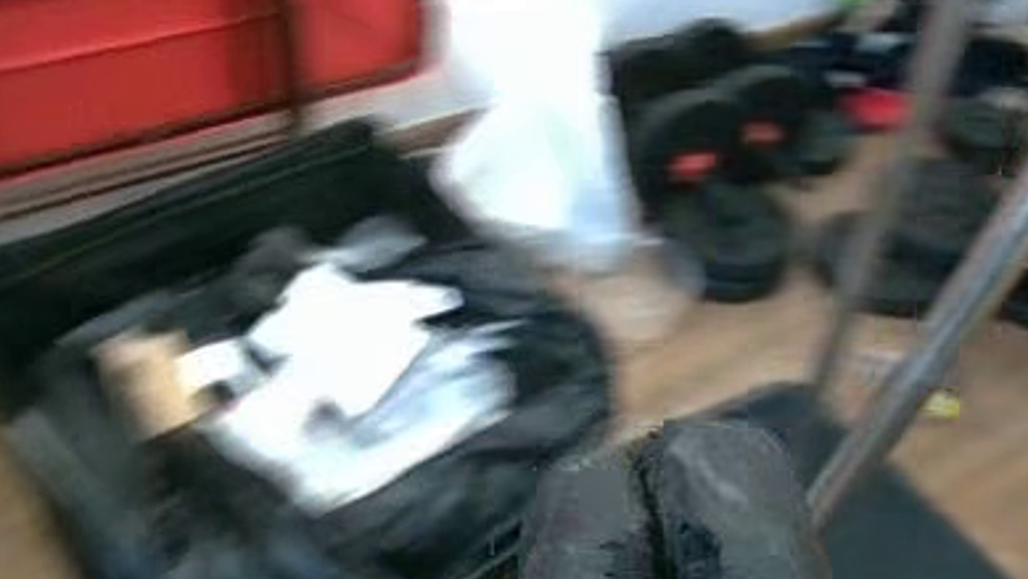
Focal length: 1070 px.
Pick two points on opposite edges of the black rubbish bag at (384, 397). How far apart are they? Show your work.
True size ≈ 49.3 cm
Endpoints: (57, 517), (588, 323)
Size in pixels = √((588 − 57)² + (517 − 323)²) = 565 px
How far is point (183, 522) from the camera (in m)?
0.844
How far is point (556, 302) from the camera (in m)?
1.057
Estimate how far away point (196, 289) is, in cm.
102.5
